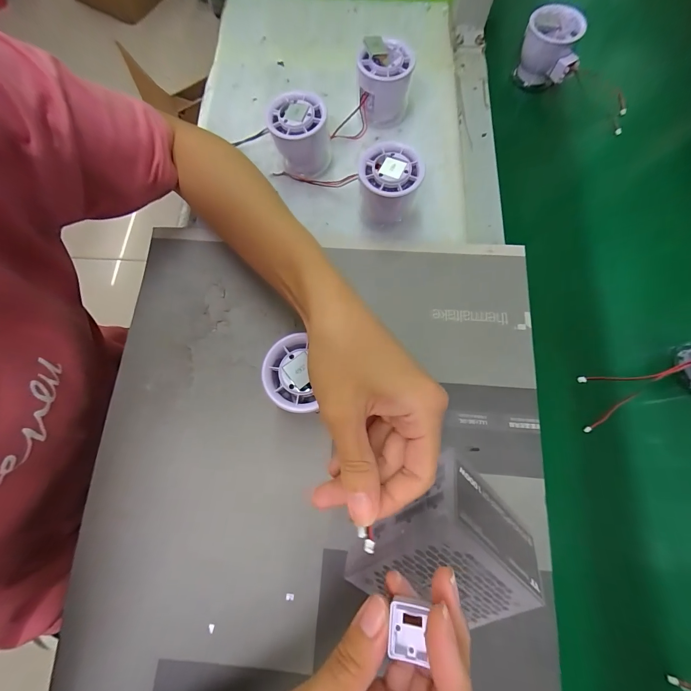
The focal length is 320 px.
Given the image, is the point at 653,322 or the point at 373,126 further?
the point at 653,322

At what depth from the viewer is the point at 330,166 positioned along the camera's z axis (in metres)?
0.347

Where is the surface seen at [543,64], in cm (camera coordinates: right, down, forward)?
(22.8, -32.3, 37.3)

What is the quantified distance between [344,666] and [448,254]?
0.303 m

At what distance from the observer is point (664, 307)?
52.3 centimetres

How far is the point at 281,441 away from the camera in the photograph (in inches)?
11.10

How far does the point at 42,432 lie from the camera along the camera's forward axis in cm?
24.8

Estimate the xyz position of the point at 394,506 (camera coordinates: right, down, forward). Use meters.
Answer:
(0.026, 0.085, 0.171)

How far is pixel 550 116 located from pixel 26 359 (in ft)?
2.050

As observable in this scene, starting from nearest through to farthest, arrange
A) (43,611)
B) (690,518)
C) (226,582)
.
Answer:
(226,582)
(690,518)
(43,611)

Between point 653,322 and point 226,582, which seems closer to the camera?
point 226,582

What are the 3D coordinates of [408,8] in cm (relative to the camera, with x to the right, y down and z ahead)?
(8.5, -45.0, 43.3)

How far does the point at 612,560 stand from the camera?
0.989 ft

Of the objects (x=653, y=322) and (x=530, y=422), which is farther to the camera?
(x=653, y=322)

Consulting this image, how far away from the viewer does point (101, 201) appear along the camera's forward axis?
25.9 centimetres

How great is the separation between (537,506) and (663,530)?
15.1 centimetres

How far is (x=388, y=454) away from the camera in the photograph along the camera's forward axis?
0.189 metres

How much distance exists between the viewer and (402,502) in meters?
0.171

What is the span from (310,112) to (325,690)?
15.61 inches

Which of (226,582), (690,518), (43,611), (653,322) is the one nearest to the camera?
(226,582)

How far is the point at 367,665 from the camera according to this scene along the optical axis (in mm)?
139

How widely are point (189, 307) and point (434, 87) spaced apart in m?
0.388

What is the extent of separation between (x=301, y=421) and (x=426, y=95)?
405 mm
